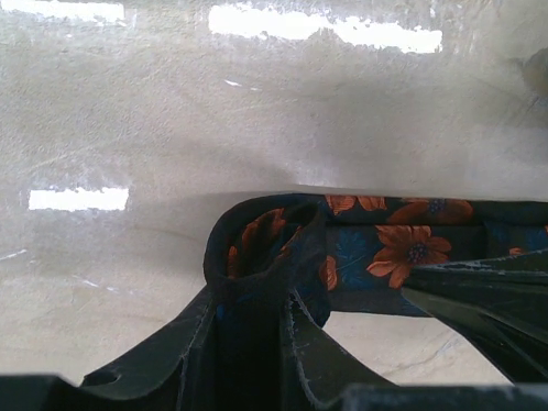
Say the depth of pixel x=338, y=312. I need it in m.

0.218 metres

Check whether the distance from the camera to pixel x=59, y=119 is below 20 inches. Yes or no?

Yes

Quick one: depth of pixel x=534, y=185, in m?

0.218 metres

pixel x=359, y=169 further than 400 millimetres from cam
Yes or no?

No

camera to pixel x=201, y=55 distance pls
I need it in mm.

170 millimetres

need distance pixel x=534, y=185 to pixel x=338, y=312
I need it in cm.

12.0 centimetres

